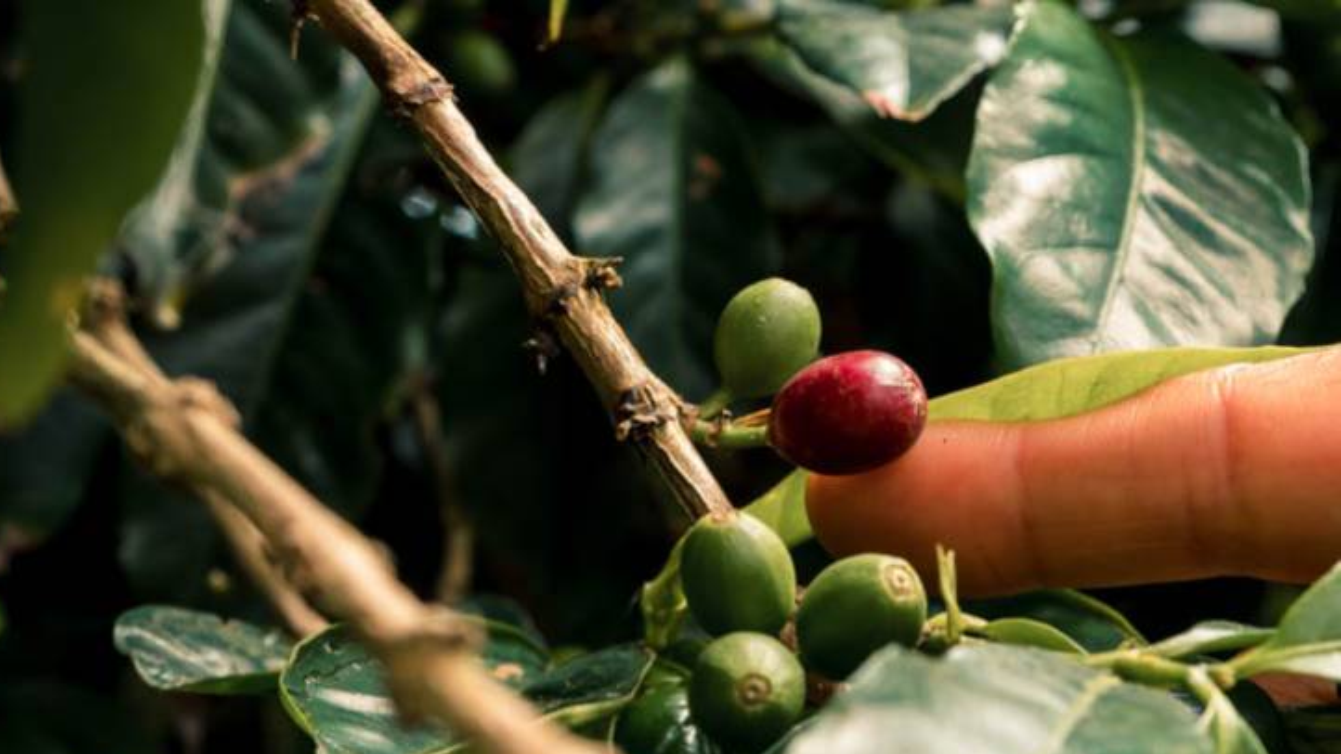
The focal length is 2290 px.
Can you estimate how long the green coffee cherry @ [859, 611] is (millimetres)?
13
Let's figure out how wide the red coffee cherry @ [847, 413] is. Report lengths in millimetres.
12
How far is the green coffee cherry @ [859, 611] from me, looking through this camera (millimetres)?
212
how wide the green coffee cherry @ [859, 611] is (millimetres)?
9
